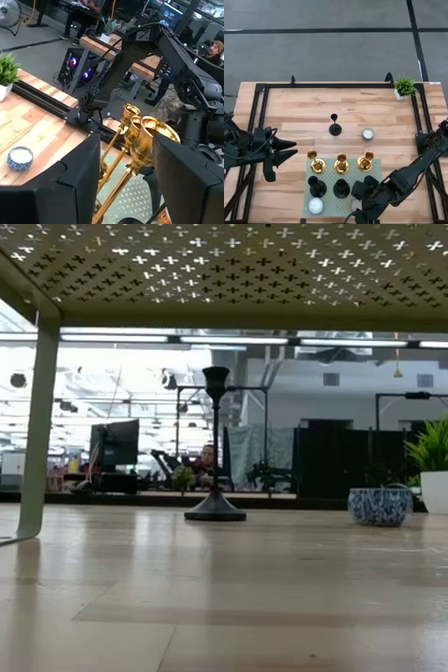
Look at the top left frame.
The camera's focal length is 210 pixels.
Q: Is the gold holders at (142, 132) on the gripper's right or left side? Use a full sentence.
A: With the gripper as reference, the gold holders at (142, 132) sits to the right.
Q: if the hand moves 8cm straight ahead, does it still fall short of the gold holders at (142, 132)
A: no
